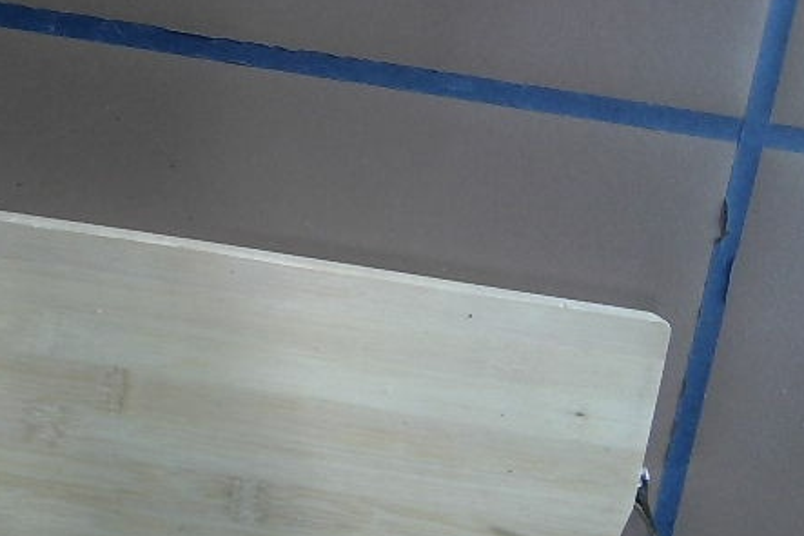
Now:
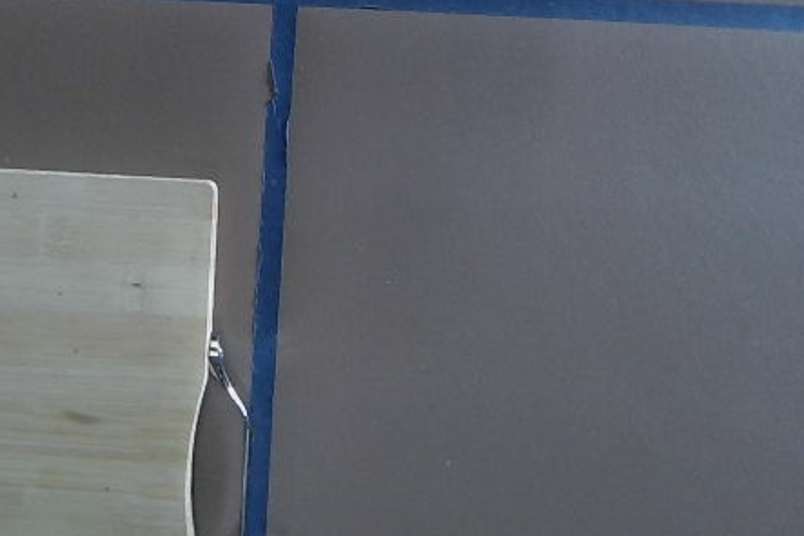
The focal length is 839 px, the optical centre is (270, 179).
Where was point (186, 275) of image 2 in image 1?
[627, 408]
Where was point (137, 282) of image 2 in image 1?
[580, 412]
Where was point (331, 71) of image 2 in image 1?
[785, 216]
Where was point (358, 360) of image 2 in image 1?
[763, 496]
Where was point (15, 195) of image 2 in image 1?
[467, 314]
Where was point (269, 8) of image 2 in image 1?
[733, 146]
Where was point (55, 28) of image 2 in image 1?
[514, 143]
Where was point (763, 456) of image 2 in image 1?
out of view
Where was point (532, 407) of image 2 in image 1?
out of view
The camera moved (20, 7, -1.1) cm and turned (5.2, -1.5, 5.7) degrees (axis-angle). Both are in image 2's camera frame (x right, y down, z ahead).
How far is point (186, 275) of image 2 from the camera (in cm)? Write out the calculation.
In image 1: (627, 408)
Lens distortion: small
With the camera's turn undone = (627, 408) rotated by (-5.2, 1.5, -5.7) degrees = (689, 456)
Shift in x = 689 - 186 = 503 px
Pixels from centre = 689 - 270 = 419 px
Depth = (focal length * move right - pixels from centre * move ahead) / shift = (839 * 20 - 419 * (-1.1)) / 503 = (16780 - (-460.9)) / 503 = 17240.9 / 503 = 34.3 cm
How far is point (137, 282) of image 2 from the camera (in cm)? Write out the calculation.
In image 1: (580, 412)
Lens distortion: small
With the camera's turn undone = (580, 412) rotated by (-5.2, 1.5, -5.7) degrees = (641, 464)
Shift in x = 641 - 137 = 504 px
Pixels from centre = 641 - 270 = 371 px
Depth = (focal length * move right - pixels from centre * move ahead) / shift = (839 * 20 - 371 * (-1.1)) / 504 = (16780 - (-408.1)) / 504 = 17188.1 / 504 = 34.1 cm
